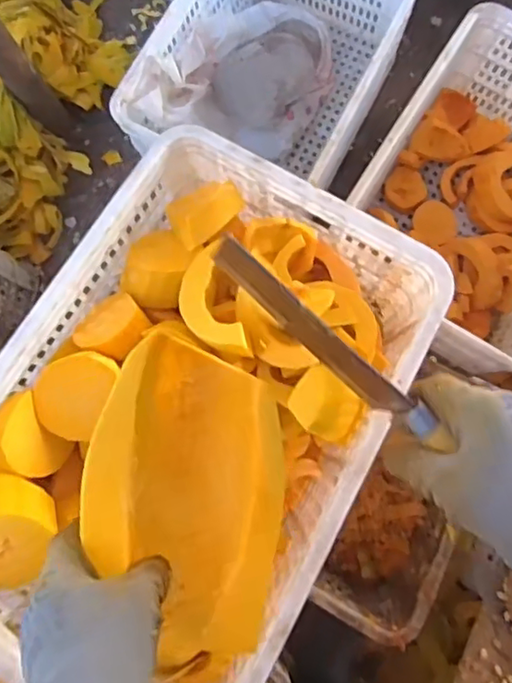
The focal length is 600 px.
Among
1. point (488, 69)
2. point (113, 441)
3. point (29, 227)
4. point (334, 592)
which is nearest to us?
point (113, 441)

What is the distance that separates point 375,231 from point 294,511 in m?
0.370

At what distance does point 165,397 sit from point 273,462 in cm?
10.7

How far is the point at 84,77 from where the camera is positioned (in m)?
1.207

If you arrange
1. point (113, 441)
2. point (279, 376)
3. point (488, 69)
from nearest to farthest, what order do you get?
point (113, 441), point (279, 376), point (488, 69)

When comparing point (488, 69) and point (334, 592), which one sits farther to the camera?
point (488, 69)

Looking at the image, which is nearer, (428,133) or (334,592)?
(334,592)

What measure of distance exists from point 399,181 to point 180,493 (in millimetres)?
879

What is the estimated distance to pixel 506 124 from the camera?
116.6 cm

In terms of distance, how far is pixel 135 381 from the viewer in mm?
452

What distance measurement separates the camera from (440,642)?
1093mm

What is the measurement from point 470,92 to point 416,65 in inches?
6.70

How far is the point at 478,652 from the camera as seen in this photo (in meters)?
0.835

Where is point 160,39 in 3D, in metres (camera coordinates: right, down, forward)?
(-0.165, -0.523, 0.961)

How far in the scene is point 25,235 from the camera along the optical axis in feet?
3.958

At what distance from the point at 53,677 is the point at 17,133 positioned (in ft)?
3.156

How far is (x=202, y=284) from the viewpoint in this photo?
2.154 feet

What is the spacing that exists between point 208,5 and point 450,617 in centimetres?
115.1

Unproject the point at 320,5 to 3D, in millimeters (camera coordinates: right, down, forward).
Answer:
(140, -727, 1187)

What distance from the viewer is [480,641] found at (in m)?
0.840

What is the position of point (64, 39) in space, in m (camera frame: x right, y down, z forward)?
(-0.404, -0.634, 1.166)

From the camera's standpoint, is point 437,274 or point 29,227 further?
point 29,227

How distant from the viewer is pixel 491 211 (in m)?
1.118
